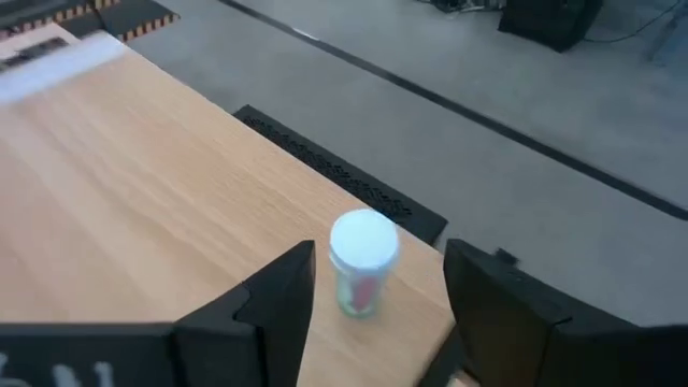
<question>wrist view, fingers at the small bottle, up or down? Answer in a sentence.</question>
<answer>In the wrist camera image, pointing straight at the small bottle requires the gripper to move down.</answer>
